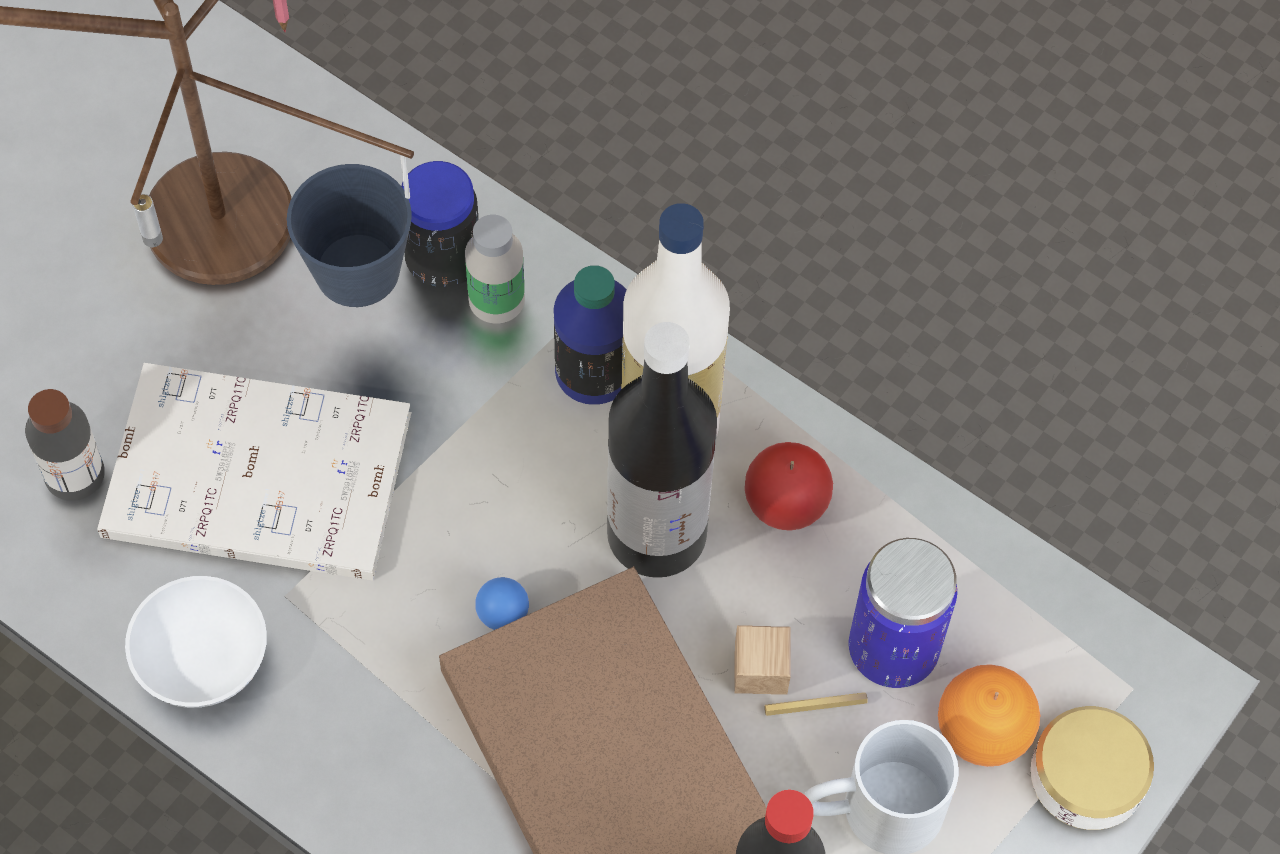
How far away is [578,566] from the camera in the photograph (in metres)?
2.044

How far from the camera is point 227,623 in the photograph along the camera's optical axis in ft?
6.606

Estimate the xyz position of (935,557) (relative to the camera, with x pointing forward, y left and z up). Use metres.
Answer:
(1.908, -0.208, -0.092)

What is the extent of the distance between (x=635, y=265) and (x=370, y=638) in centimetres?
109.1

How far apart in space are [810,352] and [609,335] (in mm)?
991

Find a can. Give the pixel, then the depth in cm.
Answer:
(1092,768), 194.1 cm

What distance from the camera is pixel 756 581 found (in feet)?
6.696

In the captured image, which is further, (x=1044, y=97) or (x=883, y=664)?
(x=1044, y=97)

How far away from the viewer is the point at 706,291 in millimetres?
1896

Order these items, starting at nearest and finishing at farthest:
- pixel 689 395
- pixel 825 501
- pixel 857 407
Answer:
pixel 689 395, pixel 825 501, pixel 857 407

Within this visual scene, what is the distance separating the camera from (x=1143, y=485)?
9.583 feet

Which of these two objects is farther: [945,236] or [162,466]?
[945,236]

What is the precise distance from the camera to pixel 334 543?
6.667 ft

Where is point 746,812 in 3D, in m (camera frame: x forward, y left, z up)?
(1.925, -0.076, -0.274)

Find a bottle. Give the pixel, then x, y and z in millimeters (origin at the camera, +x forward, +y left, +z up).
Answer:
(660, 461), at (1870, -14, -24)

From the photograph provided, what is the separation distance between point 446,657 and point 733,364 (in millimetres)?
341

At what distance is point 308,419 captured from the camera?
6.820 feet

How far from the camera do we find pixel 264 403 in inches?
82.07

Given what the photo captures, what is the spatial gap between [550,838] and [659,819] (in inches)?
3.09
